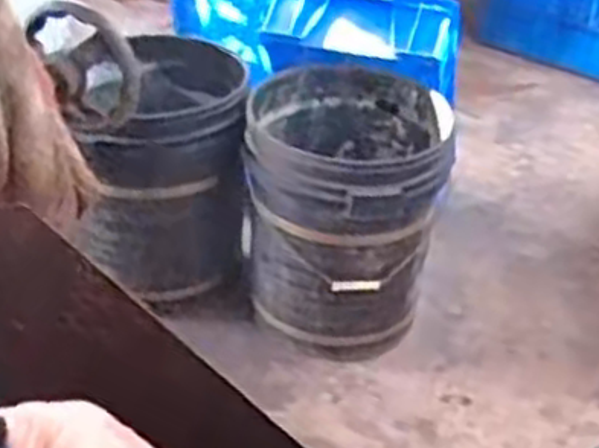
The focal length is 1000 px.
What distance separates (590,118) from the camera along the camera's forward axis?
277.4cm

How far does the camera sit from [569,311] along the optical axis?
1.98 metres

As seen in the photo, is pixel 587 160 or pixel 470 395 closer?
pixel 470 395

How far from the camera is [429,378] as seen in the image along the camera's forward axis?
72.65 inches

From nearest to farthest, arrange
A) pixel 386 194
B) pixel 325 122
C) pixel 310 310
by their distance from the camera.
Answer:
pixel 386 194 < pixel 310 310 < pixel 325 122

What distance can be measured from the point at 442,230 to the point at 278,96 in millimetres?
553

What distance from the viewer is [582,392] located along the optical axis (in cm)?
182.8

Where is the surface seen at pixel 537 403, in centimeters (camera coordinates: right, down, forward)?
(43.1, 32.5, 181.1)

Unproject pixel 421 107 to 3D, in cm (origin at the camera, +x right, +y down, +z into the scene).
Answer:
(23.6, -22.5, 191.7)

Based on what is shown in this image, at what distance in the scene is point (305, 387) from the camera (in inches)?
70.18

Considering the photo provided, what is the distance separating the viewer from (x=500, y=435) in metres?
1.75

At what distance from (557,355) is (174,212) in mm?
776

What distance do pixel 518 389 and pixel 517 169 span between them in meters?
0.82

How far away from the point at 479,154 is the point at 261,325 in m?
0.95

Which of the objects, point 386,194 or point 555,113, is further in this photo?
point 555,113

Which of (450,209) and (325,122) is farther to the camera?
(450,209)

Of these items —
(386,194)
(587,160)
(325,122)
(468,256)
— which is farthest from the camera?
(587,160)

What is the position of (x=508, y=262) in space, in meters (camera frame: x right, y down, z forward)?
(0.467, 0.087, 2.223)

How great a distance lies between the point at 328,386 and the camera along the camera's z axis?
1796mm

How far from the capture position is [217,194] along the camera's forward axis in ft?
6.13

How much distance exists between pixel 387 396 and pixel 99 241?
592 mm

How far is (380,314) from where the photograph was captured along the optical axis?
1.80m

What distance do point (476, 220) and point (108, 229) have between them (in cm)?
91.3
